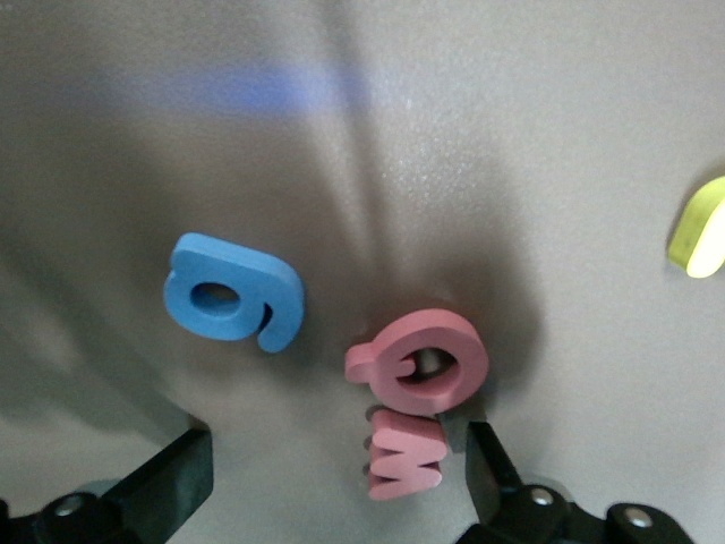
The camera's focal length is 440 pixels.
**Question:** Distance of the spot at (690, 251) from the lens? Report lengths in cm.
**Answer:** 10.6

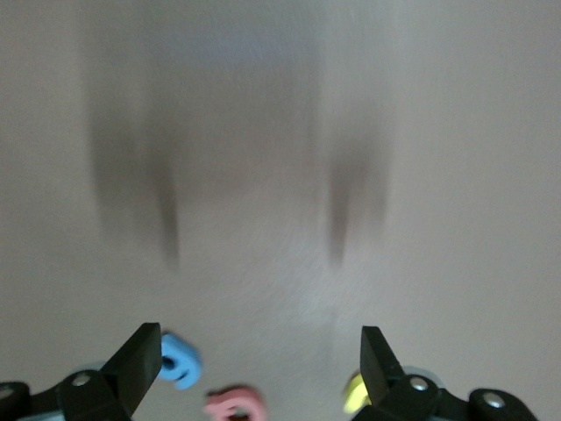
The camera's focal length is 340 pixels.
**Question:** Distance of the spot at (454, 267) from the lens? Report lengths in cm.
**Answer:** 19.8

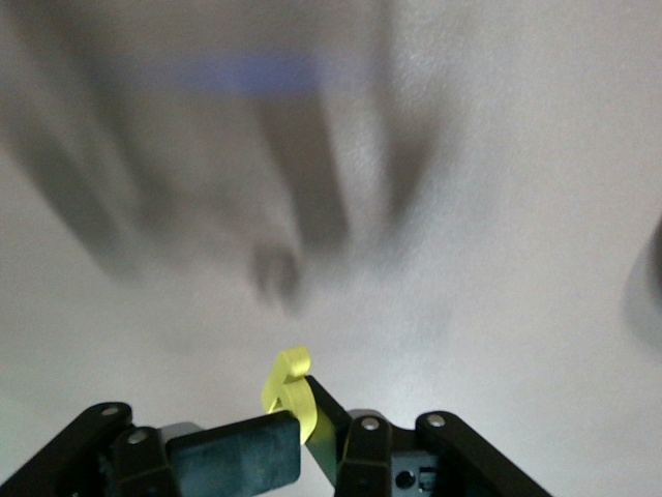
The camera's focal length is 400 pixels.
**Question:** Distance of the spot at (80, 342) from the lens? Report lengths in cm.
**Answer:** 18.4

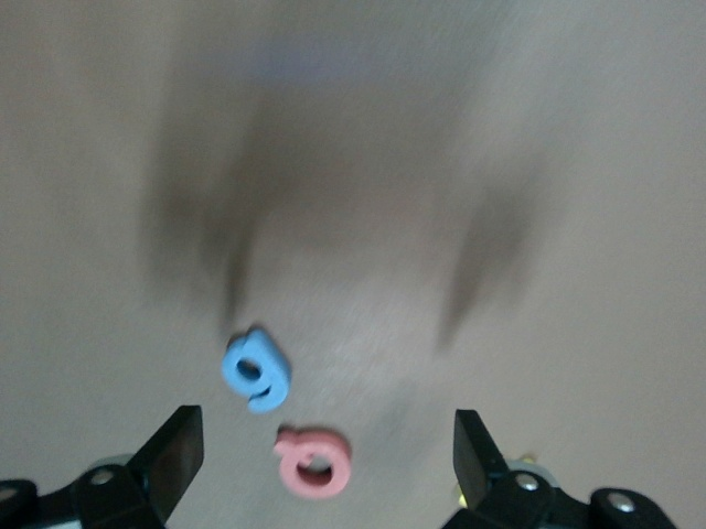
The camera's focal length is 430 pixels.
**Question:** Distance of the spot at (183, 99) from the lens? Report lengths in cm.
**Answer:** 15.7

